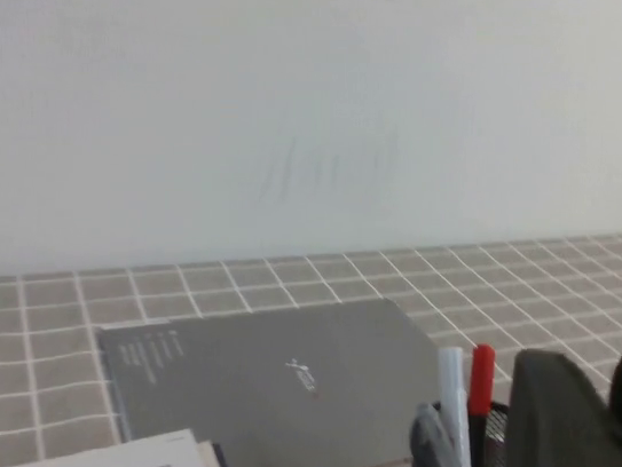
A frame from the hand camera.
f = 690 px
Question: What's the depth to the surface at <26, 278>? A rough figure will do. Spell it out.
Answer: sixty-four centimetres

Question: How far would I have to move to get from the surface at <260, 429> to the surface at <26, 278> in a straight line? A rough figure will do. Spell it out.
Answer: twenty-eight centimetres

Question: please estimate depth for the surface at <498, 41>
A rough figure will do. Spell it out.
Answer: seventy-four centimetres

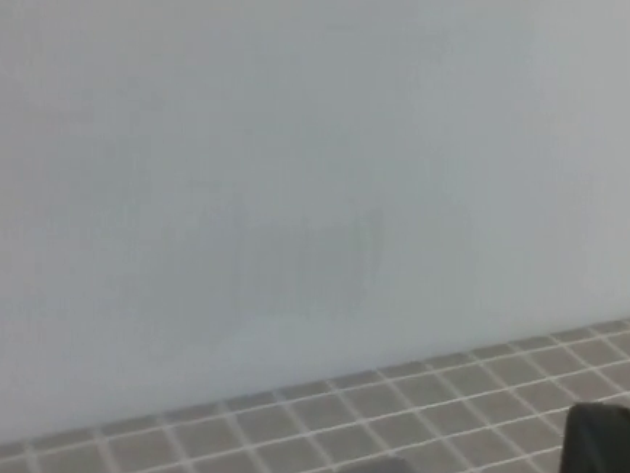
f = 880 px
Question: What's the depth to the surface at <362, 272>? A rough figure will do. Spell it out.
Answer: sixty-eight centimetres

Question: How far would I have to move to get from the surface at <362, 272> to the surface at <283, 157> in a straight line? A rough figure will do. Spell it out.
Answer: thirteen centimetres

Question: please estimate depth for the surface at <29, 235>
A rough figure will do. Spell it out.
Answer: fifty-four centimetres

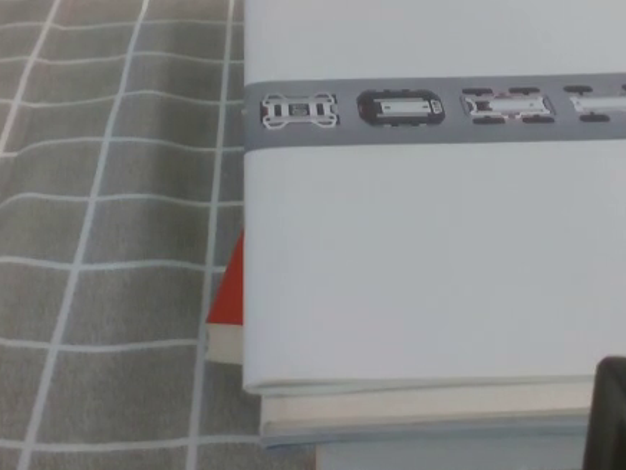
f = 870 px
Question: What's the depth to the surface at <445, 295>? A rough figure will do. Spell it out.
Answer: twenty-four centimetres

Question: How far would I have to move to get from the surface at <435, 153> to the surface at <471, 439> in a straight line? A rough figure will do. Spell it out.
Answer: nine centimetres

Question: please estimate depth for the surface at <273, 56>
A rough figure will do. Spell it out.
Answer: thirty-three centimetres

